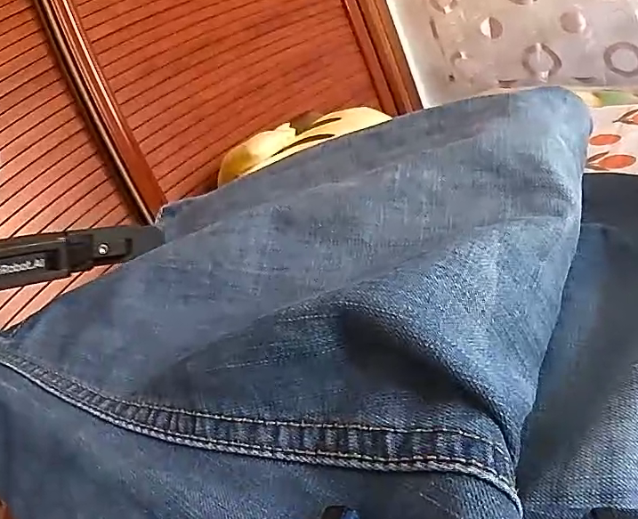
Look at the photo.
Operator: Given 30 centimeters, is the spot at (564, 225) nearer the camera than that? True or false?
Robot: True
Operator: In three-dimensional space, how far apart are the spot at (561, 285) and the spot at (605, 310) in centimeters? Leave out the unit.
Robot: 1.9
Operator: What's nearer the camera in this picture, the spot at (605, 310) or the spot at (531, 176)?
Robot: spot at (605, 310)
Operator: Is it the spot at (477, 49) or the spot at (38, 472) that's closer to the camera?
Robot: spot at (38, 472)
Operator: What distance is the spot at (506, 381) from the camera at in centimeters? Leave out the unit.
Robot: 11.9
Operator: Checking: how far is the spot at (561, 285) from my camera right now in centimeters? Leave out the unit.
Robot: 15.1
